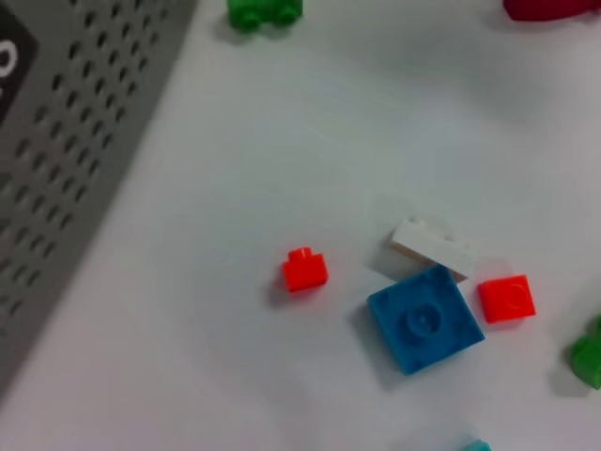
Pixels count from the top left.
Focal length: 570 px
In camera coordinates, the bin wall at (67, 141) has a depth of 16.9 cm.
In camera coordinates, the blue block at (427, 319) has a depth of 21.2 cm.
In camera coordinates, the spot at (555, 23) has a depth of 25.0 cm.
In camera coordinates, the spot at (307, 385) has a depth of 21.5 cm.
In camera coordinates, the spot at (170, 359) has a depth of 21.7 cm.
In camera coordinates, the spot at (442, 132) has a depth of 23.9 cm.
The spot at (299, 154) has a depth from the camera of 23.6 cm.
